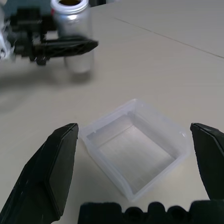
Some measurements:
(1) 0.06 m wide hole, the box at x=134, y=149 pass or not
Yes or no?
Solution: no
(2) distance camera the box at x=134, y=149
Report lengths in m.
Solution: 0.283 m
